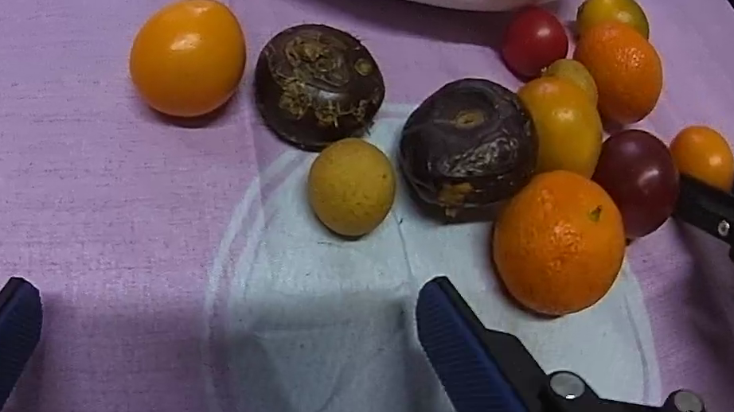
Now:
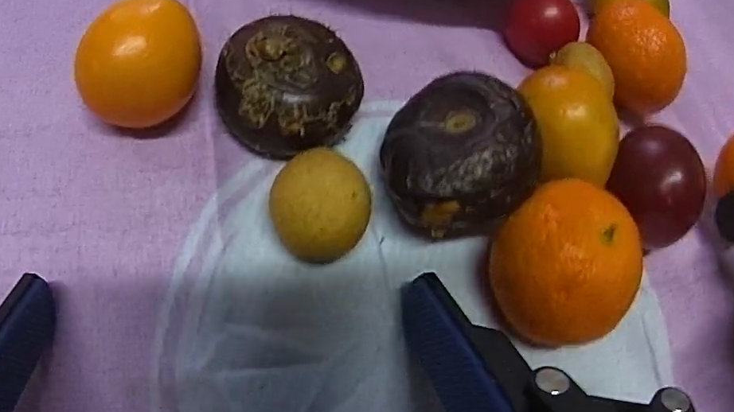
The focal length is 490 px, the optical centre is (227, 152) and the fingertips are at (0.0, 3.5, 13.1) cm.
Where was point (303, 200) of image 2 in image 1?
[343, 178]
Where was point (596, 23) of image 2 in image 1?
[582, 43]
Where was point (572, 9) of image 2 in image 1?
[562, 30]
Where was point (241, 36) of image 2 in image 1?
[281, 39]
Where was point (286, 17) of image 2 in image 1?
[319, 26]
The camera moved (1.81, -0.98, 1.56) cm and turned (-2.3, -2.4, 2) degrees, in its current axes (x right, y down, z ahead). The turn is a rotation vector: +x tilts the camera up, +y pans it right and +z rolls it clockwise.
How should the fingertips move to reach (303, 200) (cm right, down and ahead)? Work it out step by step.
Match in image 1: (343, 178)
Lens distortion: small
Without the rotation = (343, 178) rotated by (2.3, 2.4, -2) degrees = (365, 154)
Shift in x = 365 - 303 = 62 px
Pixels from centre = 365 - 227 = 138 px
Depth = (focal length * move right - pixels from centre * move ahead) / shift = (490 * 1.81 - 138 * 1.56) / 62 = (886.9 - 215.28) / 62 = 671.62 / 62 = 10.8 cm
Right of the camera = (x - centre x) * depth / focal length = (303 - 227) * 10.8 / 490 = 1.7 cm
Down from the camera = (y - centre y) * depth / focal length = (200 - 152) * 10.8 / 490 = 1.1 cm
From the fingertips = (right, down, depth) - fingertips = (1.7, 1.1, 10.8) - (0.0, 3.5, 13.1) = (1.7, -2.4, -2.3) cm
Between the fingers? no
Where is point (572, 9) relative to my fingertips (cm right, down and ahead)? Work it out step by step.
Match in image 1: (562, 30)
Lens distortion: too large to triangulate
Depth by eye: about 14.3 cm
Right of the camera: about 12.8 cm
Down from the camera: about -5.3 cm
From the fingertips = (right, down, depth) - fingertips = (12.8, -5.3, 14.3) - (0.0, 3.5, 13.1) = (12.8, -8.8, 1.2) cm
Between the fingers? no
